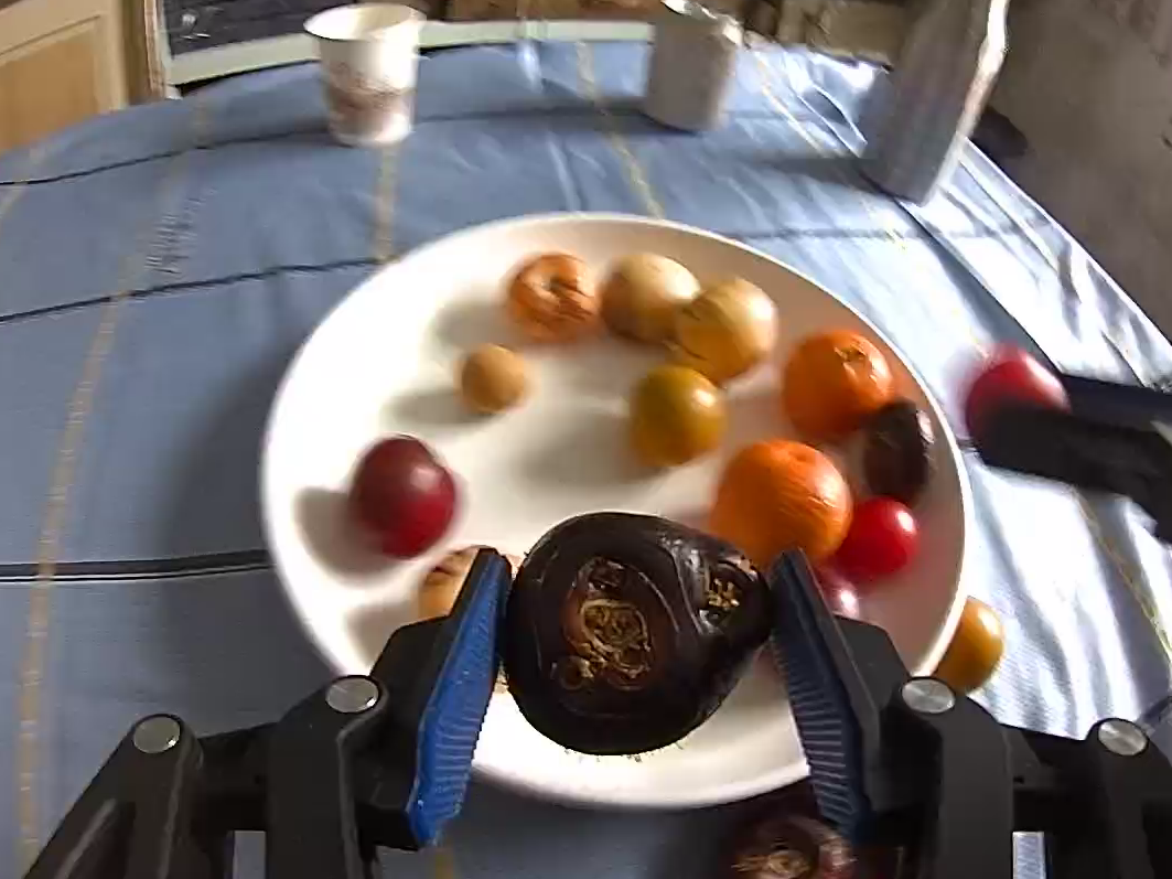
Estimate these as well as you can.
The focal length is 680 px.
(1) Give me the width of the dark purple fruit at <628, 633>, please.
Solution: 1.6 inches
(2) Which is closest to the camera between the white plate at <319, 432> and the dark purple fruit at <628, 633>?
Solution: the dark purple fruit
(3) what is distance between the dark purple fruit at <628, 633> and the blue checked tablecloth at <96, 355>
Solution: 12.4 inches
